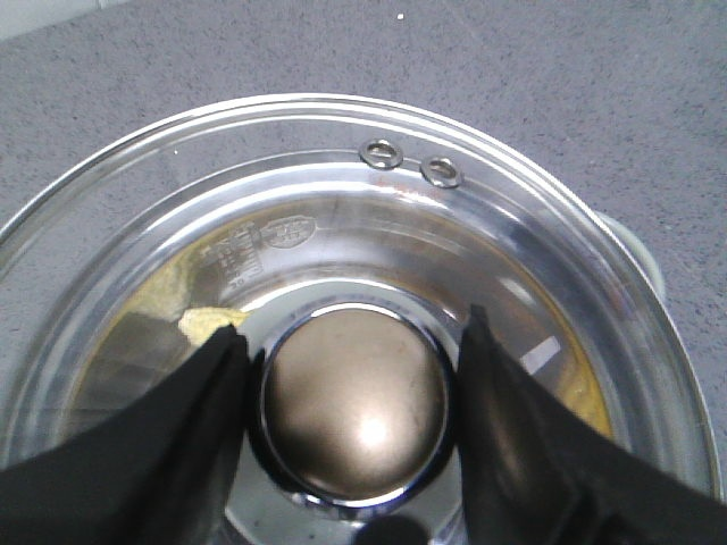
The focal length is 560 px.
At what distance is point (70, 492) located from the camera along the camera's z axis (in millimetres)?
63

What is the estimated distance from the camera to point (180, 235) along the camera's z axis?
0.567 feet

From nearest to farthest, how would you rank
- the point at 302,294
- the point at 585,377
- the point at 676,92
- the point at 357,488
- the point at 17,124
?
the point at 357,488
the point at 302,294
the point at 585,377
the point at 17,124
the point at 676,92

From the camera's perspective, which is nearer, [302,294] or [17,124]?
[302,294]

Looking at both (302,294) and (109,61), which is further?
(109,61)

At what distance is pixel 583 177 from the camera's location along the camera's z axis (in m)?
0.418

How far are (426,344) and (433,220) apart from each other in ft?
0.242

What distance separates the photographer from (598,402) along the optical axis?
16.5cm

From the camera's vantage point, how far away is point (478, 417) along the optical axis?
103 millimetres

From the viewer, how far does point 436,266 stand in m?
0.181

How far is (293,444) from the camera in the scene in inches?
4.03

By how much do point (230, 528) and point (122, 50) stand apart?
0.459 metres

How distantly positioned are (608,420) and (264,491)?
10.6 centimetres

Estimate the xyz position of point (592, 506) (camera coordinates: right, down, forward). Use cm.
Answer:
(2.7, 3.1, 6.7)

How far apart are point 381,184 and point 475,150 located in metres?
0.032

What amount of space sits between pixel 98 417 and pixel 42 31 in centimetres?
44.3

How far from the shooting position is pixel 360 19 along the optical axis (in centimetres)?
49.7

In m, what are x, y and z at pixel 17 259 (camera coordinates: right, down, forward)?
(-0.100, 0.003, 0.162)

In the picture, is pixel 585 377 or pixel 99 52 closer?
pixel 585 377

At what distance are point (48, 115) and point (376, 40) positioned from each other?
271mm

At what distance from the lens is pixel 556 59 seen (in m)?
0.478

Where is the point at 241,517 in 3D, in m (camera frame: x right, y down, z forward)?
(-0.024, 0.052, 0.108)

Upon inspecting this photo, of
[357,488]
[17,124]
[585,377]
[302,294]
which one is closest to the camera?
[357,488]
